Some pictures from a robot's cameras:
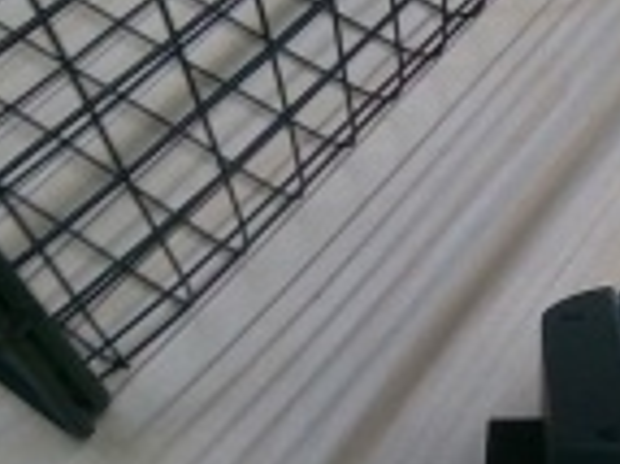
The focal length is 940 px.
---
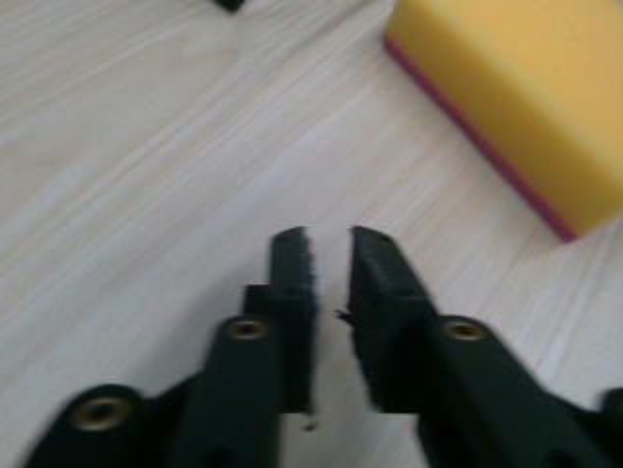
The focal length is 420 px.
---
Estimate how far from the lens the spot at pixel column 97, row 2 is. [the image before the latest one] Approximately 20cm.
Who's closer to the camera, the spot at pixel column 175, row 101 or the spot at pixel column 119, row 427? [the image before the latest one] The spot at pixel column 119, row 427 is closest.
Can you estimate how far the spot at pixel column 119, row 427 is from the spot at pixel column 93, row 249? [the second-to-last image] 3cm
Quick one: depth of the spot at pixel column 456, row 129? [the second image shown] It's about 17cm away.
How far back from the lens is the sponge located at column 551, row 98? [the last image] 14cm, roughly.
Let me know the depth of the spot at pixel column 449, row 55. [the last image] About 16cm from the camera.
